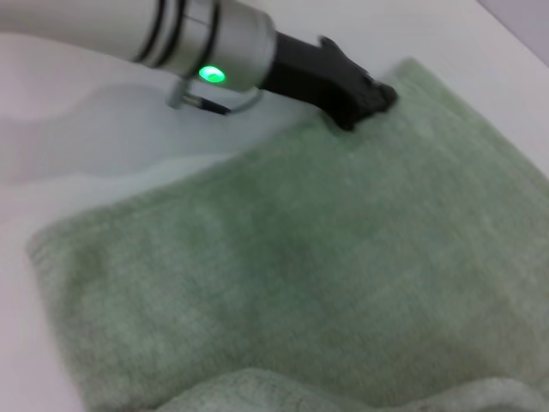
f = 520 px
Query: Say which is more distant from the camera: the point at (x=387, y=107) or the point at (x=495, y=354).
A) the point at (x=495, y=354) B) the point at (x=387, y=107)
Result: B) the point at (x=387, y=107)
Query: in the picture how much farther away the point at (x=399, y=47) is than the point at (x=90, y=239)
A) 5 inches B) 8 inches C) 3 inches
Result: A) 5 inches
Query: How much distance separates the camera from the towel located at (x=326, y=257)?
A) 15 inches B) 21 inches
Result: A) 15 inches
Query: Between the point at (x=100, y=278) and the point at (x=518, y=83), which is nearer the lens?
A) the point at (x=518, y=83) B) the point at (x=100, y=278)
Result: B) the point at (x=100, y=278)
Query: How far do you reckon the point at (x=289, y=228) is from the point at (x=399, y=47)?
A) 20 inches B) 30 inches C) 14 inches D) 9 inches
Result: D) 9 inches
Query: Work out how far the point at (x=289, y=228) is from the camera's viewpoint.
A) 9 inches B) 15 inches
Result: B) 15 inches
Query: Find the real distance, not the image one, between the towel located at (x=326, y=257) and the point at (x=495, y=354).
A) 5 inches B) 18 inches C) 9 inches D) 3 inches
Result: A) 5 inches
